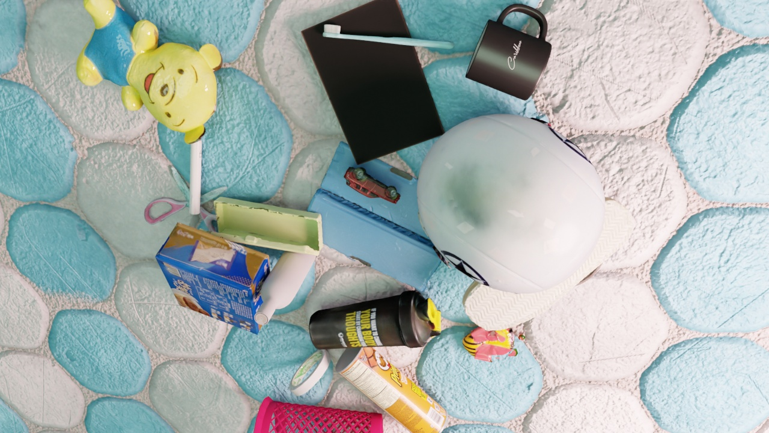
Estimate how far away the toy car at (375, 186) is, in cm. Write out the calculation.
Edges: (346, 171), (397, 201)
Physical span across the line of sight ≈ 9.0 cm
Span in pixels = √((397 − 346)² + (201 − 171)²) = 59 px
Focal length ≈ 550 px
Depth = focal length × physical span ÷ span in pixels = 550 × 9.0 ÷ 59 = 83.9 cm
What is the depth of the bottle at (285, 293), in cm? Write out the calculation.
Edges: (302, 253), (259, 326)
Physical span across the line of sight ≈ 13.3 cm
Span in pixels = √((302 − 259)² + (326 − 253)²) = 85 px
Depth = focal length × physical span ÷ span in pixels = 550 × 13.3 ÷ 85 = 86.1 cm
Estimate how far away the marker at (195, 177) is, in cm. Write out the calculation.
Edges: (196, 141), (195, 215)
Physical span across the line of sight ≈ 12.1 cm
Span in pixels = √((196 − 195)² + (215 − 141)²) = 74 px
Depth = focal length × physical span ÷ span in pixels = 550 × 12.1 ÷ 74 = 89.9 cm
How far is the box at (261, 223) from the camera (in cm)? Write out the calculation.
Edges: (215, 217), (322, 235)
Physical span across the line of sight ≈ 17.5 cm
Span in pixels = √((322 − 215)² + (235 − 217)²) = 109 px
Depth = focal length × physical span ÷ span in pixels = 550 × 17.5 ÷ 109 = 88.3 cm
